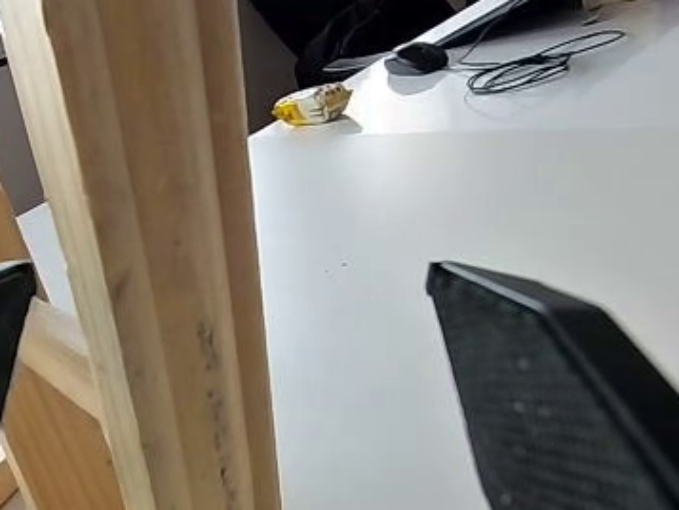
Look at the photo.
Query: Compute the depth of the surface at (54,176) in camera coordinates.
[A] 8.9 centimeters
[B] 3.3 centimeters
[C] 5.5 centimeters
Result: [A]
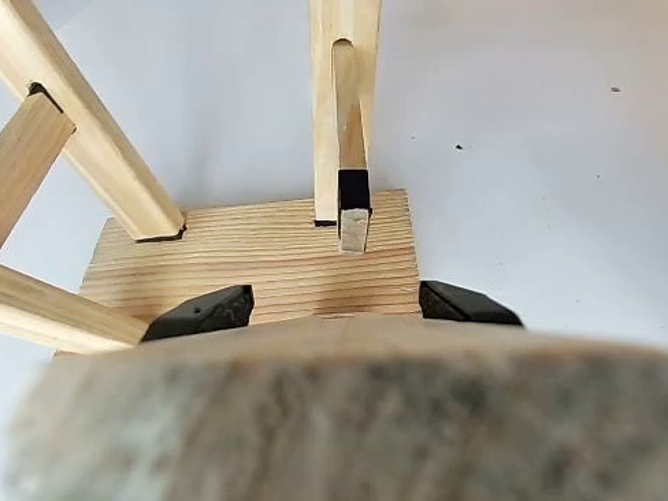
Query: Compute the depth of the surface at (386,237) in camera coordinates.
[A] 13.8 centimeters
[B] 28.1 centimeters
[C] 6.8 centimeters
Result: [B]
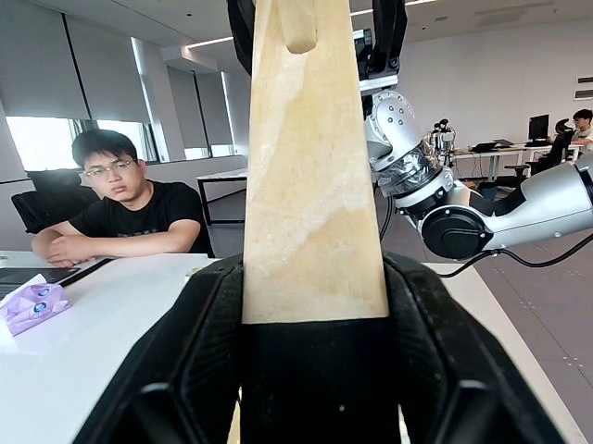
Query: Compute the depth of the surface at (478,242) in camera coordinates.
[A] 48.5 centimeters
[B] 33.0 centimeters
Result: [B]
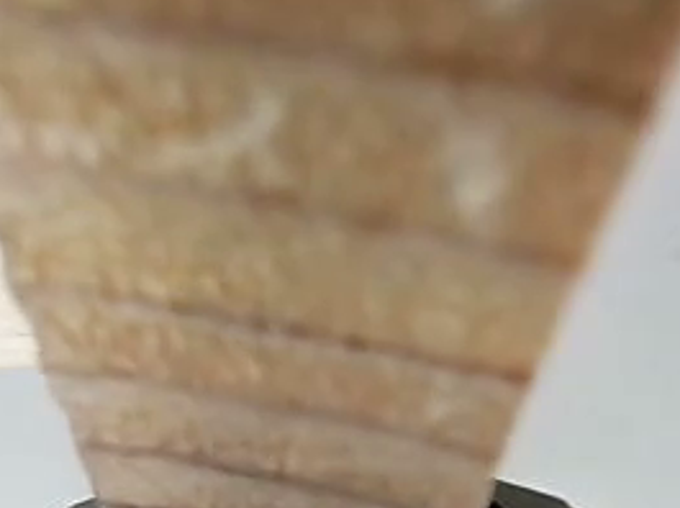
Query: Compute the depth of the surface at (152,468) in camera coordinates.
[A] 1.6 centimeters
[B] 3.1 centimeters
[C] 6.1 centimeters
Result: [C]
